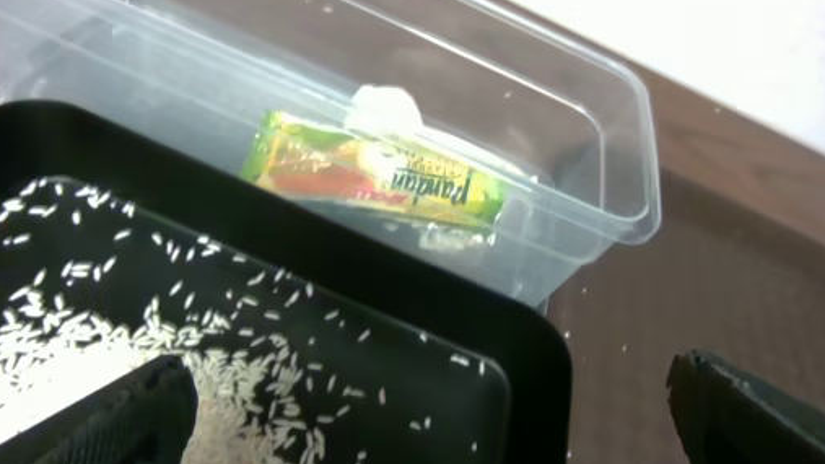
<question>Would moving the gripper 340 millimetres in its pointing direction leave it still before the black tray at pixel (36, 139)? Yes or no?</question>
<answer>No</answer>
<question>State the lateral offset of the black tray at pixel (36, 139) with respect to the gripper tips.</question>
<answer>Left: 17.9 centimetres</answer>
